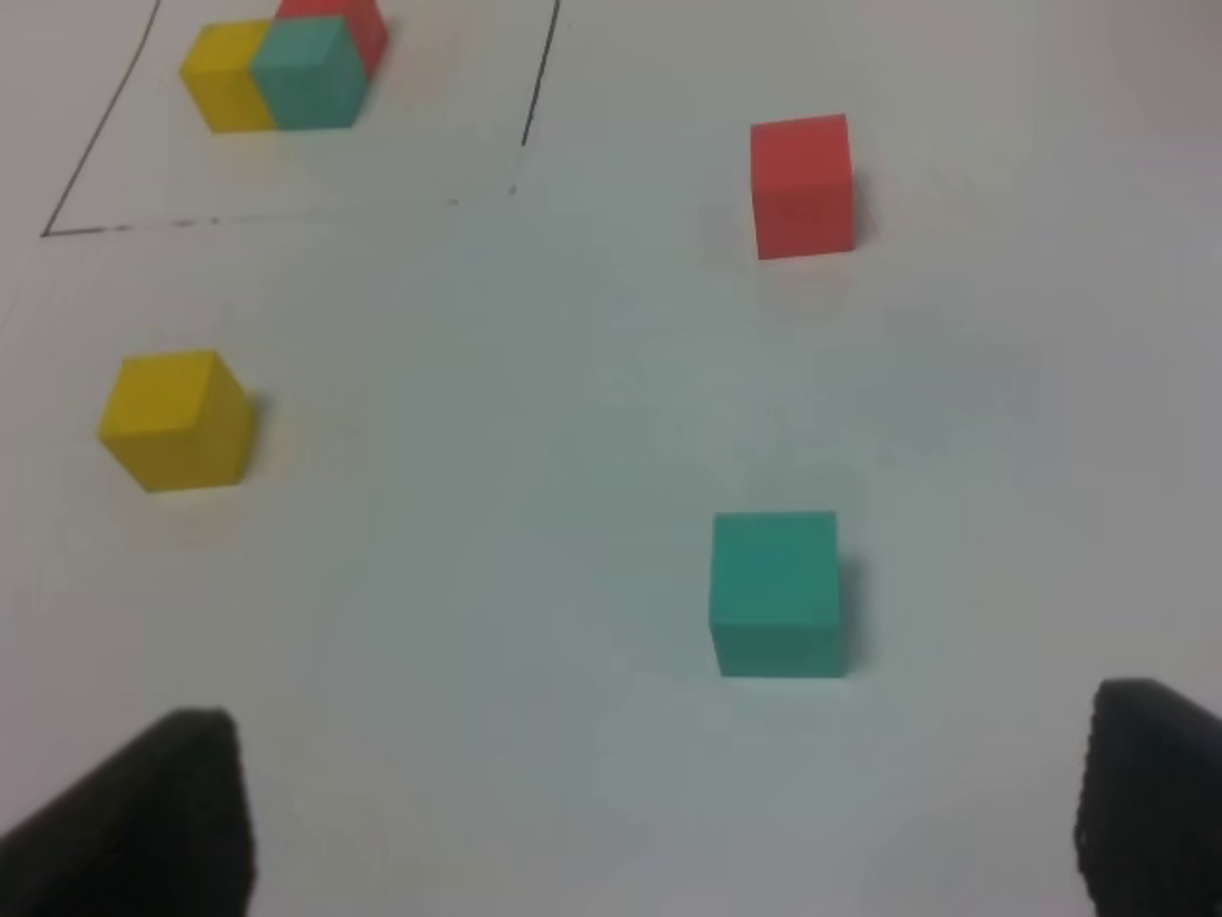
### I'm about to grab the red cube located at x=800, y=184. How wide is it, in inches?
1.6 inches

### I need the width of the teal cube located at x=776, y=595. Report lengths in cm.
4.0 centimeters

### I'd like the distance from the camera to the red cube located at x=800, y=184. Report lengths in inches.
18.3 inches

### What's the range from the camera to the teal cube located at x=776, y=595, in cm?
36.3 centimeters

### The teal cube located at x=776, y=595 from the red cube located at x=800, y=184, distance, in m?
0.187 meters

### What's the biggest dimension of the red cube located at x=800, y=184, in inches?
2.2 inches

